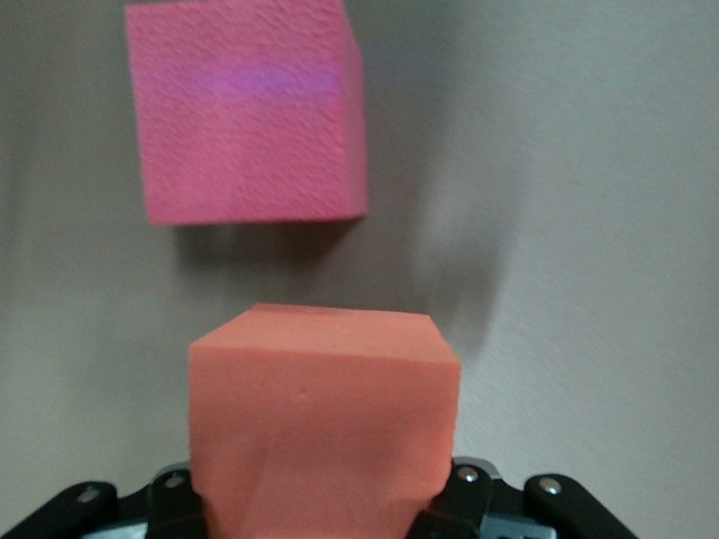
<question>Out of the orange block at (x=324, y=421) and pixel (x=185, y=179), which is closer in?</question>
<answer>The orange block at (x=324, y=421) is closest.</answer>
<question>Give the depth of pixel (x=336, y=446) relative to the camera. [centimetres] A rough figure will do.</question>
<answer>Roughly 10 centimetres from the viewpoint.</answer>
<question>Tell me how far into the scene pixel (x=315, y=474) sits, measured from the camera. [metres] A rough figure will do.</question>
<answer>Approximately 0.10 metres.</answer>
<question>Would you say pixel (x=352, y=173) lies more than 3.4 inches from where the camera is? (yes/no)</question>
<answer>yes</answer>
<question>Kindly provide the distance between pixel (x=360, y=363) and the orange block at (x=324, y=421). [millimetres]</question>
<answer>Close to 16 millimetres.</answer>
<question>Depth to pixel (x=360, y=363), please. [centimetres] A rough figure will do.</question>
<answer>9 centimetres, roughly.</answer>
